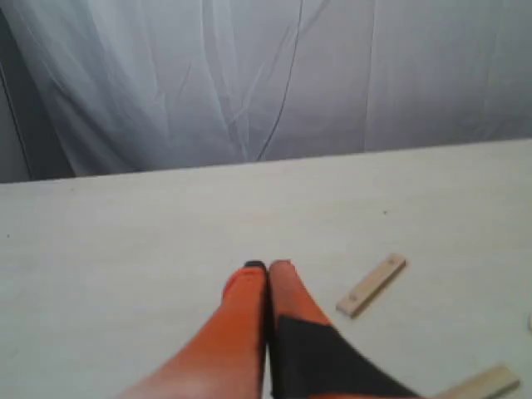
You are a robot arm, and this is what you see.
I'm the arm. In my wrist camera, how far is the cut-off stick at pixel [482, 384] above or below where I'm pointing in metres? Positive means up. -0.189
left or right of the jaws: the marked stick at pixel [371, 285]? right
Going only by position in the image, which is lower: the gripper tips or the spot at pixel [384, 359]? the spot at pixel [384, 359]
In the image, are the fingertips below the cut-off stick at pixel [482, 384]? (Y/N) N
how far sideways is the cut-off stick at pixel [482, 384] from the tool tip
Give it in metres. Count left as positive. -0.168
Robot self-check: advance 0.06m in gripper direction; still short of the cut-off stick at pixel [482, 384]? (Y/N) Y
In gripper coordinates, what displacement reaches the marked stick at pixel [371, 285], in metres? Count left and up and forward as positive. (-0.107, -0.176, 0.256)
